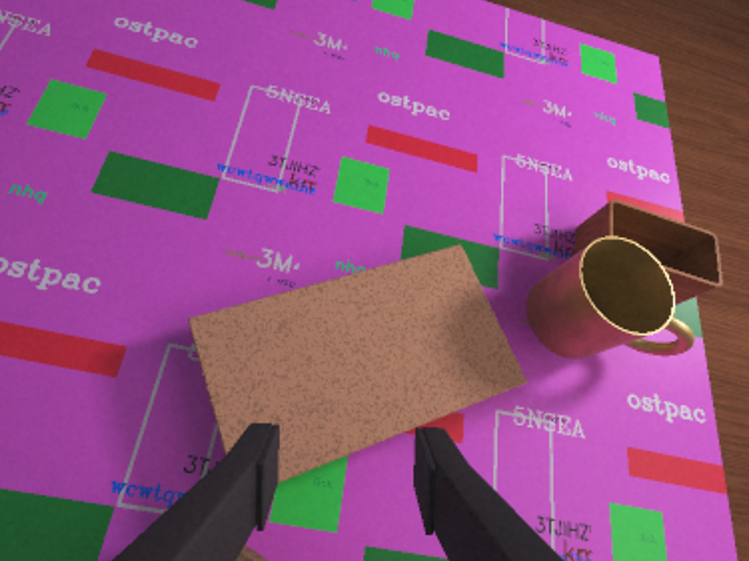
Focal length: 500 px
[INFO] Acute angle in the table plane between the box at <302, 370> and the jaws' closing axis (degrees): 22
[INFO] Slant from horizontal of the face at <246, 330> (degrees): 0
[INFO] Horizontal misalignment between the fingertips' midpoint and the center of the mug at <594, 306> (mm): 245
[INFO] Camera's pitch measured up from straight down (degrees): 27
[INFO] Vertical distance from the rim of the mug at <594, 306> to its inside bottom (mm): 65
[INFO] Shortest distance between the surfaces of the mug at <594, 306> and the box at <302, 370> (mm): 40
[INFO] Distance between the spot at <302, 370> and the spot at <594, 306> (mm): 193
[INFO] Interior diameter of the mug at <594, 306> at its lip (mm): 69
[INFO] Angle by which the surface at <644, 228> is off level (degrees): 90
